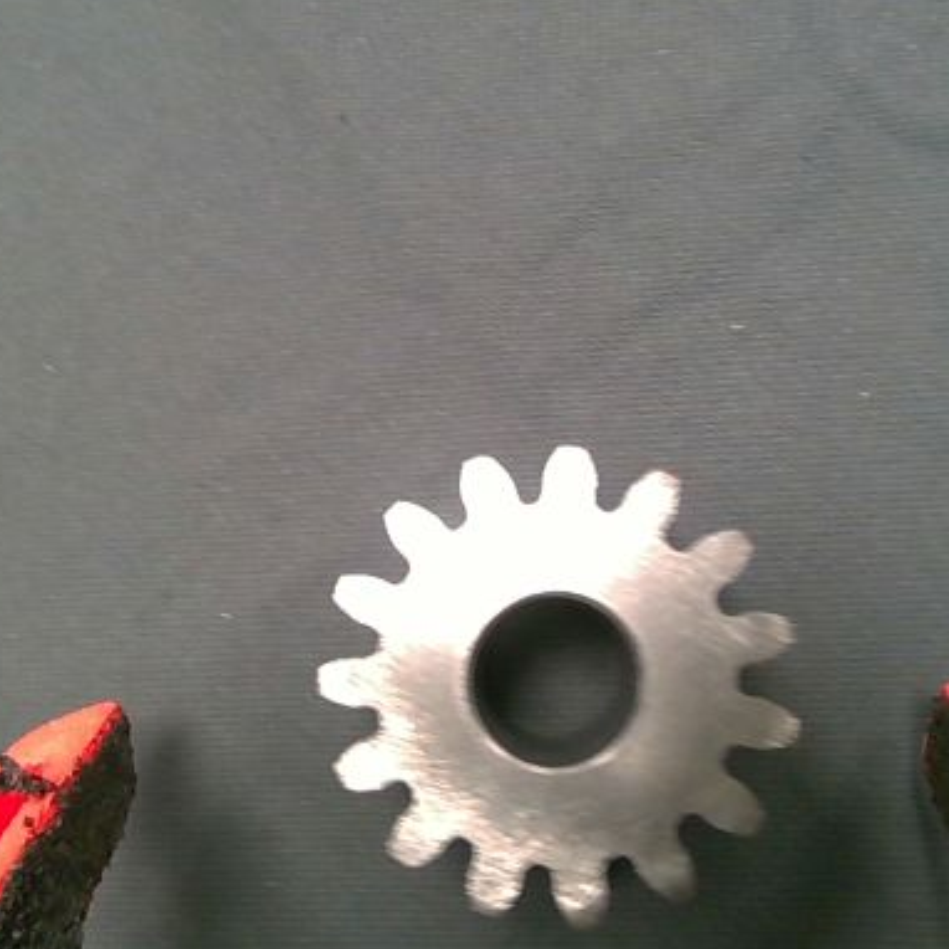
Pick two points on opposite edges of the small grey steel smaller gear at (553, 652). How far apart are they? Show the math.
Actual size ≈ 3.7 cm
Endpoints: (536, 501), (586, 923)
Size in pixels = sqrt((586 - 536)^2 + (923 - 501)^2) = 425 px
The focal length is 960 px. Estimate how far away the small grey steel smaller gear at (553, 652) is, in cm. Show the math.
Depth = focal length * actual size / size in pixels = 960 * 3.7 / 425 = 8.4 cm
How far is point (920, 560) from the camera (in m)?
0.11
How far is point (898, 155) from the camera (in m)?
0.11
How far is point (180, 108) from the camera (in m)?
0.12
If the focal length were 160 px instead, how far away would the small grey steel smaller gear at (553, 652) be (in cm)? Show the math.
Depth = focal length * actual size / size in pixels = 160 * 3.7 / 425 = 1.4 cm
